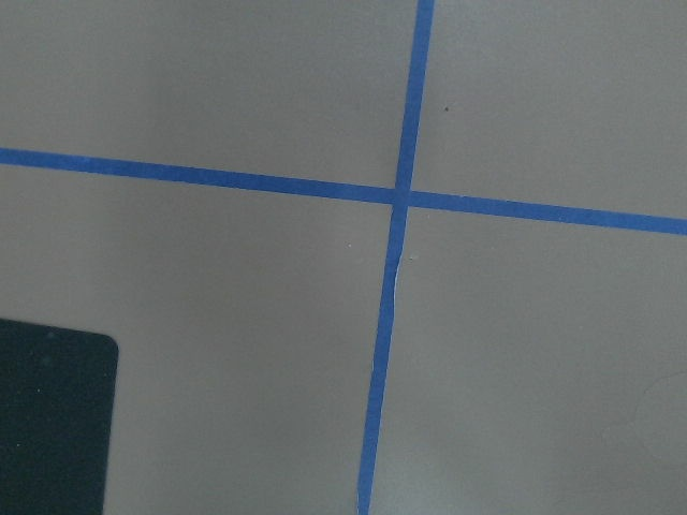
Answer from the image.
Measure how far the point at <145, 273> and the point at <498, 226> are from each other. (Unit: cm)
22.9 cm
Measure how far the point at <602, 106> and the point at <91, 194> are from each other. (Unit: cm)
32.5 cm
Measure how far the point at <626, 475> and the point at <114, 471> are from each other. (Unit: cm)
35.1 cm
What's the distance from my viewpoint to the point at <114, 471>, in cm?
34.0 cm
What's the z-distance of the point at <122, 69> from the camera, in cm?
30.5 cm
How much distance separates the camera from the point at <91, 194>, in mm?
315 mm
